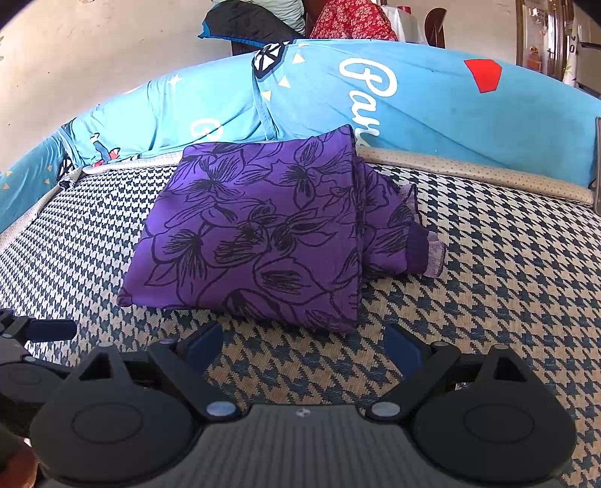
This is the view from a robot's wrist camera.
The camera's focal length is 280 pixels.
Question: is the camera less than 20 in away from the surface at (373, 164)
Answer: Yes

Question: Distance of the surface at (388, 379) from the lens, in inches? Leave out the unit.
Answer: 7.1

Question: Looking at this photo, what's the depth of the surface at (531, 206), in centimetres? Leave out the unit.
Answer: 26.5

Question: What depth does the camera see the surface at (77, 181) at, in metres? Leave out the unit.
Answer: 0.572

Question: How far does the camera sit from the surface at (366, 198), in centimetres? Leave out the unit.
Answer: 27.9

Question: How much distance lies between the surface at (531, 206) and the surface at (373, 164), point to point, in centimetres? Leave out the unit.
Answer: 22.5

